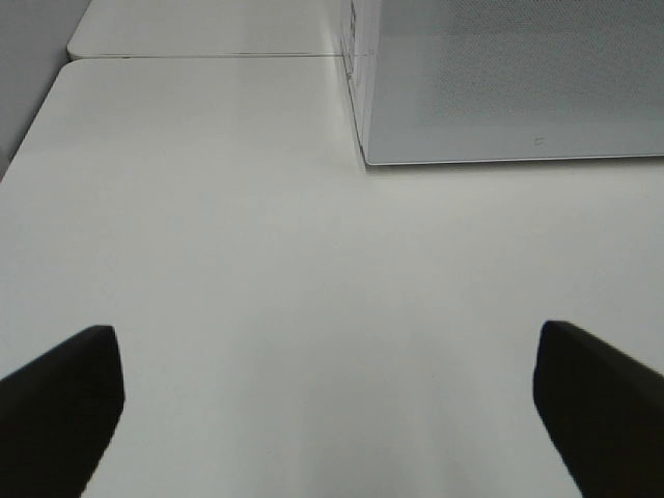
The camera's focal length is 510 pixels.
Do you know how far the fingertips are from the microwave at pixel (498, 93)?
0.315 metres

